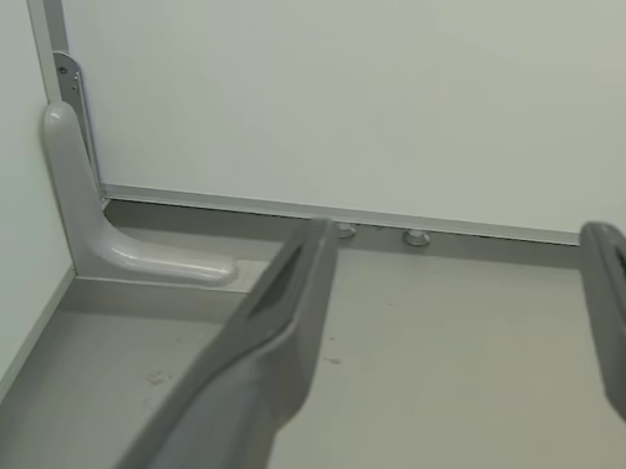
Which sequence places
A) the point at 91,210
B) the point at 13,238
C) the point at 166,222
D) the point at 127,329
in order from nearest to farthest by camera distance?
the point at 13,238, the point at 91,210, the point at 127,329, the point at 166,222

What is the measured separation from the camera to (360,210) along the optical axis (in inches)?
29.83

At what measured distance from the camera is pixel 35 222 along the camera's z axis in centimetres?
56.8

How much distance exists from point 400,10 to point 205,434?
582 millimetres

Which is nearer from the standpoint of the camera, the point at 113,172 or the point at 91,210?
the point at 91,210

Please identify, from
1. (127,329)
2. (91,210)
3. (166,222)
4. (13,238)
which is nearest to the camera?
(13,238)

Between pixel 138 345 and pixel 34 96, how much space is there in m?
0.283

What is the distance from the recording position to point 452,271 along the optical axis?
2.636 ft

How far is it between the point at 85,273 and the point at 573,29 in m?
0.555

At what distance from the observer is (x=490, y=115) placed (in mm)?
655

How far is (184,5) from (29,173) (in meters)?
0.214

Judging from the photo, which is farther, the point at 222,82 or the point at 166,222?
the point at 166,222

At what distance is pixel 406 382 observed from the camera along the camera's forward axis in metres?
0.667

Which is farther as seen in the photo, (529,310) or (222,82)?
(529,310)

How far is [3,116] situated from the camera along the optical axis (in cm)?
49.6

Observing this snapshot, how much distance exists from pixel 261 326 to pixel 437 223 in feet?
2.277

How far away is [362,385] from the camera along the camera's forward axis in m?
0.663

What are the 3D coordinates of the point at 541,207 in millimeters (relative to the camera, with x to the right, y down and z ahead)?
(289, -35, 730)

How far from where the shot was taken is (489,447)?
60.6 cm

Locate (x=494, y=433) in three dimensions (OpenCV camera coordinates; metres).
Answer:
(0.190, 0.210, 0.619)

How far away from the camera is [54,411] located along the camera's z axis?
2.077ft

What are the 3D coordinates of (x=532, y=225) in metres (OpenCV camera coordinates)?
(0.283, -0.011, 0.750)

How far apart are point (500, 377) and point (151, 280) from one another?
1.286 ft
